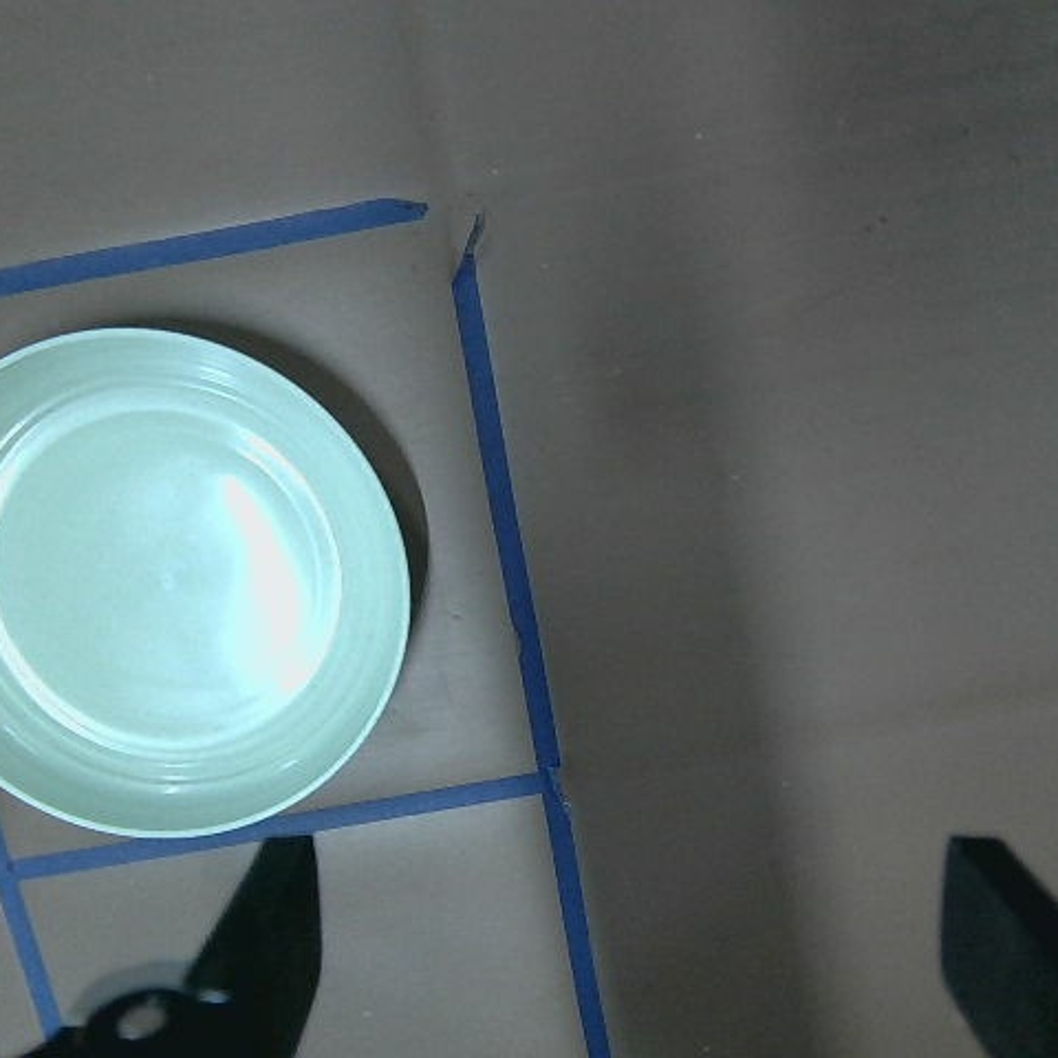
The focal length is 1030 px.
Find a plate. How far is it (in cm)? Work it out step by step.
Location: (144, 556)
Endpoints: (145, 329), (145, 834)
Size in the image = 834 - 329 = 505 px
Real size: about 20.2 cm
Distance from the camera = focal length * real size / size in the image = 1030 * 20.2 / 505 = 41.2 cm
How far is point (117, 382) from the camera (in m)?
0.387
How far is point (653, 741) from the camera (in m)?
0.436
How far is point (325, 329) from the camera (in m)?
0.393
